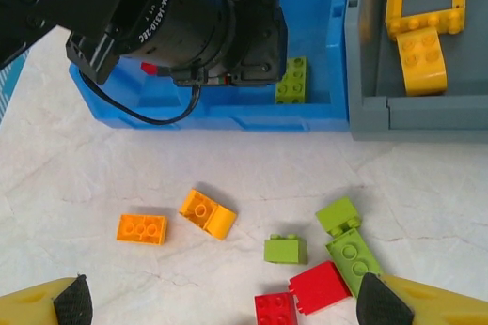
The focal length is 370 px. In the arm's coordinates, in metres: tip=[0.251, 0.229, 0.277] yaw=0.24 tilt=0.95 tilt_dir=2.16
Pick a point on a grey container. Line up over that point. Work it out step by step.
Grey container: at (429, 103)
Spot straight below the gripper: (360, 309)
Offset right in the image ≈ 0.081 m
Offset up in the image ≈ 0.144 m
Image right, in the arm's axes = (cos(yaw), sin(yaw)) = (cos(0.24), sin(0.24)) = (0.971, 0.238)
Image up, in the arm's axes = (-sin(yaw), cos(yaw)) = (-0.238, 0.971)
Move = offset right × image right + offset up × image up = 0.081 × (0.971, 0.238) + 0.144 × (-0.238, 0.971) = (0.044, 0.159) m
New position = tip + move = (0.251, 0.229) + (0.044, 0.159) = (0.295, 0.388) m
Distance to move = √(0.044² + 0.159²) = 0.165 m
Lined up to begin with (within 0.02 m)? 0.165 ≥ 0.02, so no
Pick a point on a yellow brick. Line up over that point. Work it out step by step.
Yellow brick: at (421, 60)
Spot straight below the gripper: (360, 309)
Offset right in the image ≈ 0.086 m
Offset up in the image ≈ 0.194 m
Image right, in the arm's axes = (cos(yaw), sin(yaw)) = (cos(0.24), sin(0.24)) = (0.971, 0.238)
Image up, in the arm's axes = (-sin(yaw), cos(yaw)) = (-0.238, 0.971)
Move = offset right × image right + offset up × image up = 0.086 × (0.971, 0.238) + 0.194 × (-0.238, 0.971) = (0.037, 0.209) m
New position = tip + move = (0.251, 0.229) + (0.037, 0.209) = (0.288, 0.438) m
Distance to move = √(0.037² + 0.209²) = 0.212 m
Lined up to begin with (within 0.02 m)? 0.212 ≥ 0.02, so no
